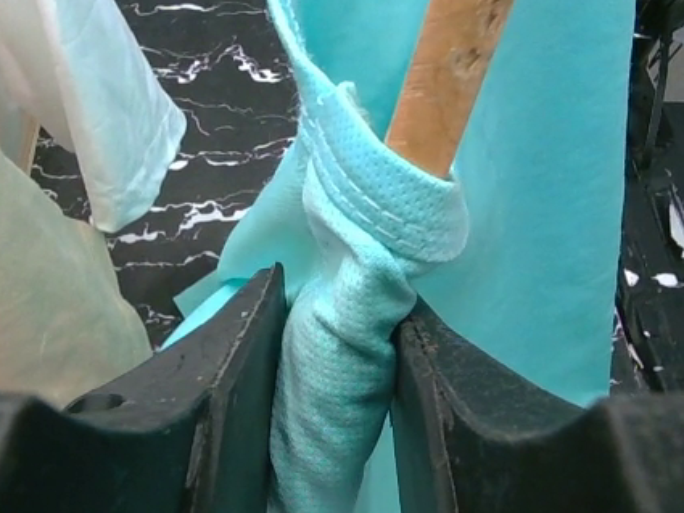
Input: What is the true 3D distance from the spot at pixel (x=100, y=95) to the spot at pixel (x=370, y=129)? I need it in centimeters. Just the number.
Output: 20.9
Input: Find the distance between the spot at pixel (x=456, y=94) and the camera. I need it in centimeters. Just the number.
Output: 9.7
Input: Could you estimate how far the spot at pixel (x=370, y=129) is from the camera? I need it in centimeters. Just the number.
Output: 10.0
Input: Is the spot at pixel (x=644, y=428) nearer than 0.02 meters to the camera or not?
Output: no
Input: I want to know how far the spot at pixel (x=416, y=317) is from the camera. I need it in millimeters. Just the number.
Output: 115
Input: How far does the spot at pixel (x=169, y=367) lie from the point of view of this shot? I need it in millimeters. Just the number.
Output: 91
